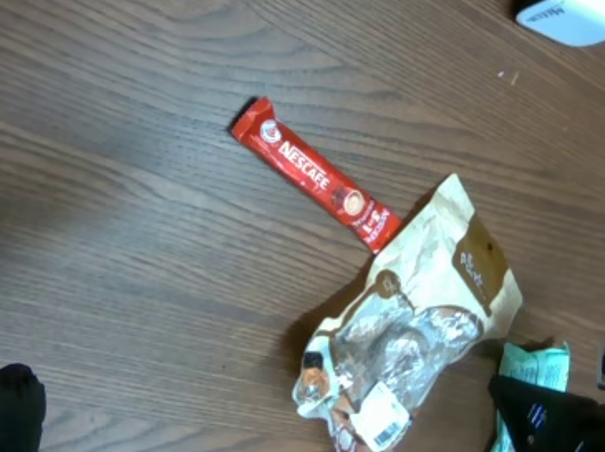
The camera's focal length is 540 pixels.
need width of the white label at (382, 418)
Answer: 3.9 centimeters
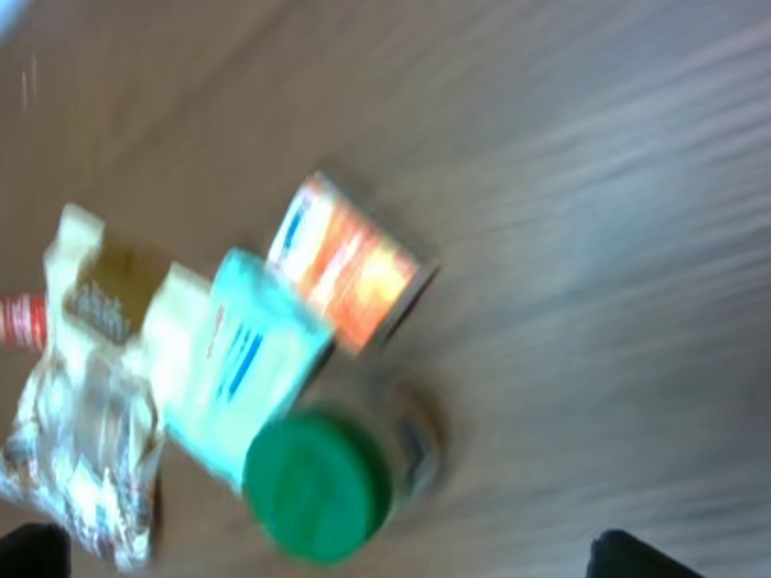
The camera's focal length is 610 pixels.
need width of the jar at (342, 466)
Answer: 6.3 centimeters
